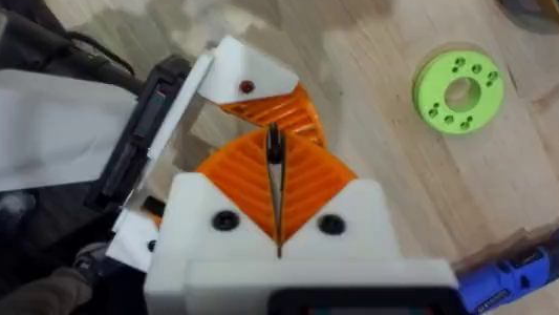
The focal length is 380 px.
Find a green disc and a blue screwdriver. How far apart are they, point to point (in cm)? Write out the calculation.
Green disc: pixel (458, 87), depth: about 41.2 cm
Blue screwdriver: pixel (508, 278), depth: about 44.0 cm
Offset in the image plane: about 22.8 cm
Depth offset = 44.0 - 41.2 = 2.8 cm
Distance = sqrt(offset in the image plane^2 + depth offset^2) = sqrt(22.8^2 + 2.8^2) = 23.0 cm
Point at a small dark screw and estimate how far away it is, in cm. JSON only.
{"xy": [226, 219], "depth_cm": 14.1}
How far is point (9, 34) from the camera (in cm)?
22.3
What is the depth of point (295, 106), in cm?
24.5
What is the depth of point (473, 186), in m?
0.448
